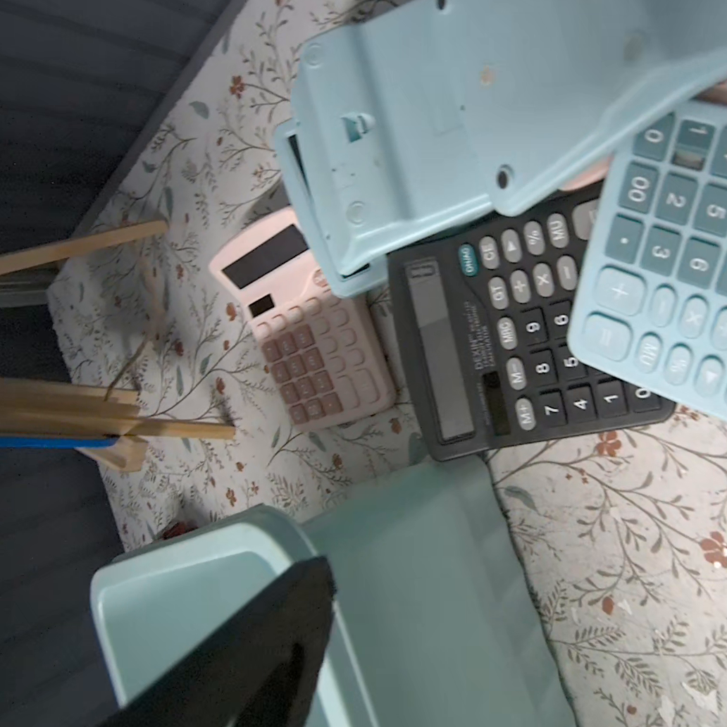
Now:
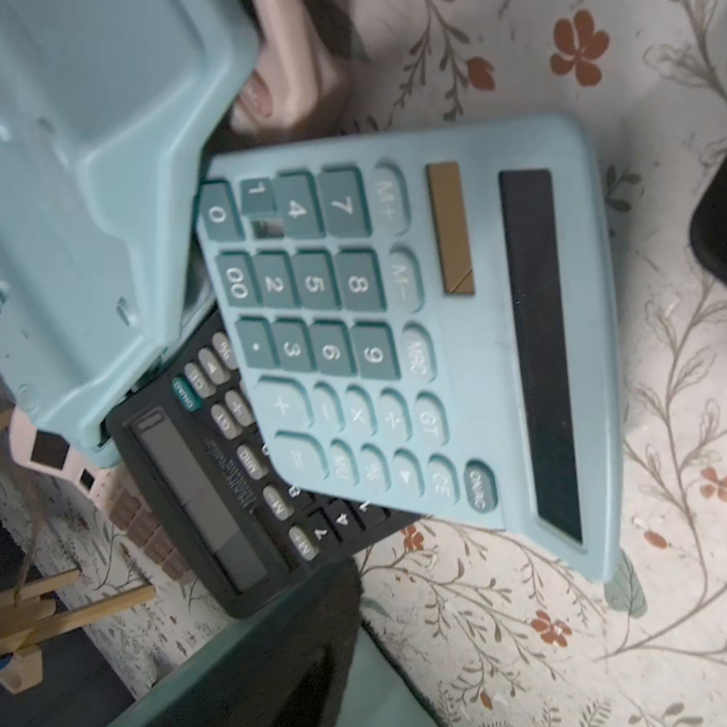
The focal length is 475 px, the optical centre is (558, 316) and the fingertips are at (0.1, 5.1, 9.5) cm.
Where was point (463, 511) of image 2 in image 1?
out of view
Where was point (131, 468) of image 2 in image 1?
[393, 302]
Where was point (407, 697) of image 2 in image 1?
[523, 587]
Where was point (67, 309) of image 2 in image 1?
[413, 158]
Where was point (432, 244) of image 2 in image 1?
out of view
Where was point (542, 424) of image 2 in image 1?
out of view
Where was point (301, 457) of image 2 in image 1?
[610, 337]
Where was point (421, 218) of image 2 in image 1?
out of view
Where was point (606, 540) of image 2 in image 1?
out of view
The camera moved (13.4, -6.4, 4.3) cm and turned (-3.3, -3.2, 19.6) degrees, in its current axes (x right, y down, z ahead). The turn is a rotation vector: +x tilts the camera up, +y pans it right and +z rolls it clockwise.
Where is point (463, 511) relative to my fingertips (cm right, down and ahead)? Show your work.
In image 1: out of view, so can't triangulate
Depth by eye ≈ 16.2 cm
Right of the camera ≈ -3.3 cm
Down from the camera ≈ 6.2 cm
Offset = (right, down, depth) - fingertips = (-3.3, 6.2, 16.2) - (0.1, 5.1, 9.5) = (-3.4, 1.1, 6.7) cm
Between the fingers? no
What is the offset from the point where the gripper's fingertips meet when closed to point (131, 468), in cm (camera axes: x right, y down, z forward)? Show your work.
In image 1: (393, 302)
Lens distortion: small
Corrected for the turn = (393, 302) rotated by (3.3, 3.2, -19.6) degrees = (422, 326)
Shift in x = 422 - 131 = 291 px
Pixels from centre = 422 - 558 = -136 px
Depth = (focal length × move right - pixels from centre × move ahead) / shift = (475 × 13.4 - (-136) × 4.3) / 291 = (6365 - (-584.8)) / 291 = 6949.8 / 291 = 23.9 cm
Right of the camera ≈ -21.5 cm
Down from the camera ≈ 7.2 cm
Offset = (right, down, depth) - fingertips = (-21.5, 7.2, 23.9) - (0.1, 5.1, 9.5) = (-21.6, 2.1, 14.4) cm
Between the fingers? no
